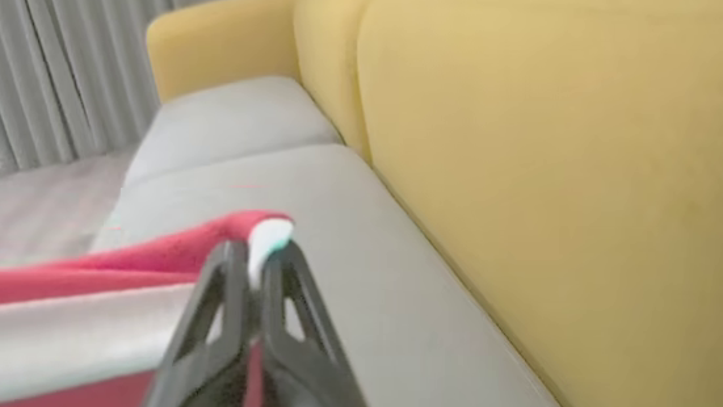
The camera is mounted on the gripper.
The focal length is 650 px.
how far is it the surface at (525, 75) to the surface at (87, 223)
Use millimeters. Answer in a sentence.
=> The vector from the surface at (525, 75) to the surface at (87, 223) has a length of 2056mm.
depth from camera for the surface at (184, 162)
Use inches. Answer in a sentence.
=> The surface at (184, 162) lies at roughly 59.7in from the camera.
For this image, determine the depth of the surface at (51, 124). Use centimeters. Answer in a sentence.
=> The surface at (51, 124) appears at a camera distance of 334.3cm.
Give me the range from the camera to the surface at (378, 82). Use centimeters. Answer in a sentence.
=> The surface at (378, 82) appears at a camera distance of 122.7cm.
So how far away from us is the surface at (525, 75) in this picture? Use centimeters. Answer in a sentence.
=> From the lens, the surface at (525, 75) is about 61.4cm away.
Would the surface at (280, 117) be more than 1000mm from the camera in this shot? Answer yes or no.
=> Yes.
